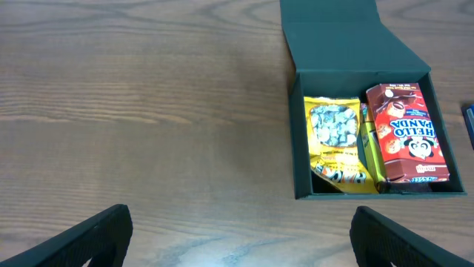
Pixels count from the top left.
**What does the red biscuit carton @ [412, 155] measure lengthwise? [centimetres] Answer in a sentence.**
Measured end to end, the red biscuit carton @ [412, 155] is approximately 14.5 centimetres.

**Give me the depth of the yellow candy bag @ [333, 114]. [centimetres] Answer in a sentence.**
The camera is separated from the yellow candy bag @ [333, 114] by 38.2 centimetres.

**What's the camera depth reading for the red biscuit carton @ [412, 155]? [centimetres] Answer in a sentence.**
Looking through the camera, the red biscuit carton @ [412, 155] is about 31.2 centimetres away.

